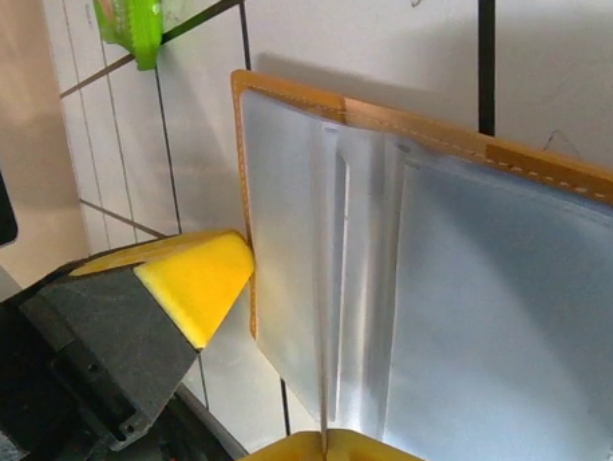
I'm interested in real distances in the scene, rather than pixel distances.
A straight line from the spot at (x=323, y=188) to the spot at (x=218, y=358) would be 161 millimetres long.
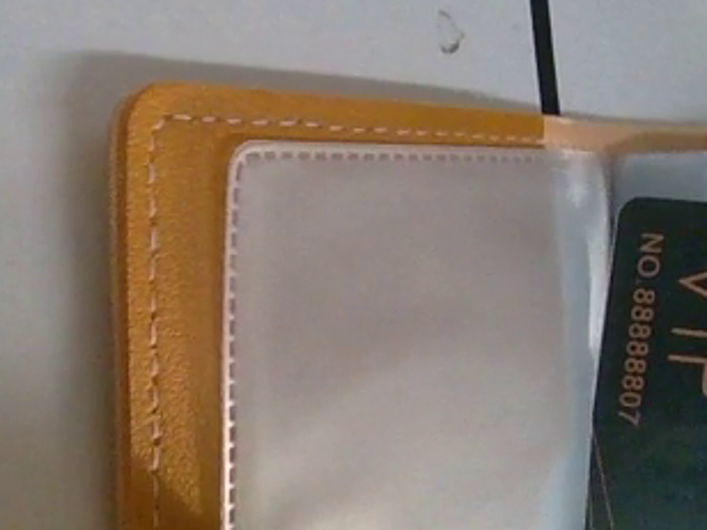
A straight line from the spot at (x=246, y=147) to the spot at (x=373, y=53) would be 25 millimetres long.
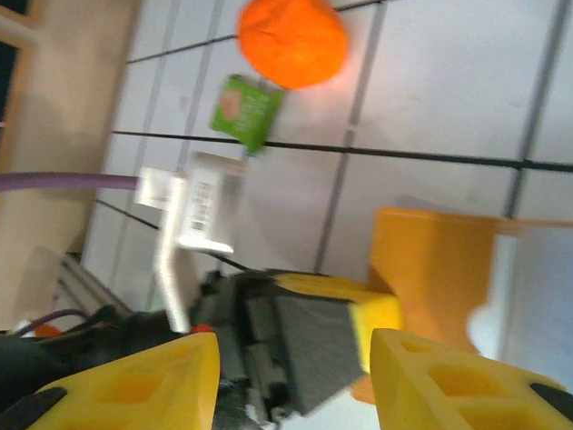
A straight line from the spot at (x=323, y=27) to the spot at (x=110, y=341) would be 208 millimetres long.
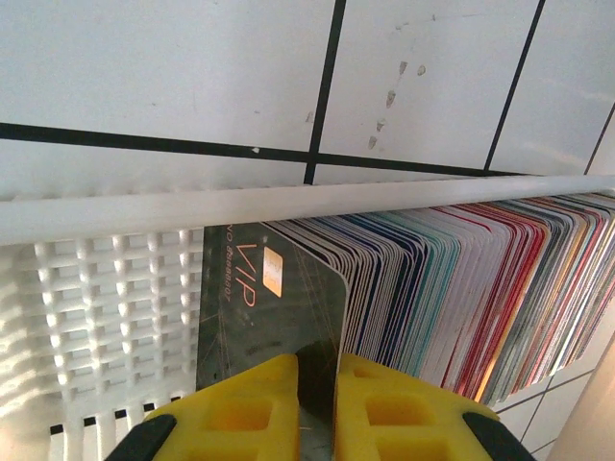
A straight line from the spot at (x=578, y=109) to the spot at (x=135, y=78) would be 221 millimetres long.
